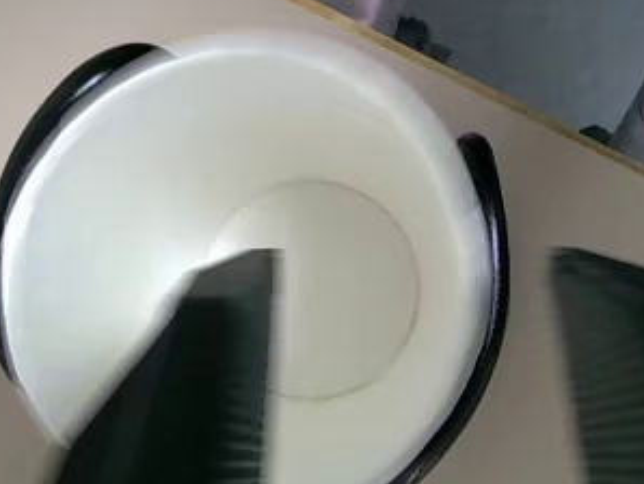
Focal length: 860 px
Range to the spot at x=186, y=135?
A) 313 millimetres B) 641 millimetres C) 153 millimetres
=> C)
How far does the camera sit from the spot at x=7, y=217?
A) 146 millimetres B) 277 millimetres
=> A)
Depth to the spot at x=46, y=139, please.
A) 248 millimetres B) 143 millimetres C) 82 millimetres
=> B)
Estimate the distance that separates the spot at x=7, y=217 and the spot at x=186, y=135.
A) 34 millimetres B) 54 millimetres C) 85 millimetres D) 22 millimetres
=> A)
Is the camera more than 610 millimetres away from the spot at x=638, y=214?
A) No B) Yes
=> A)
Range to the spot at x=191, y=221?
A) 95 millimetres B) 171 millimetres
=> B)
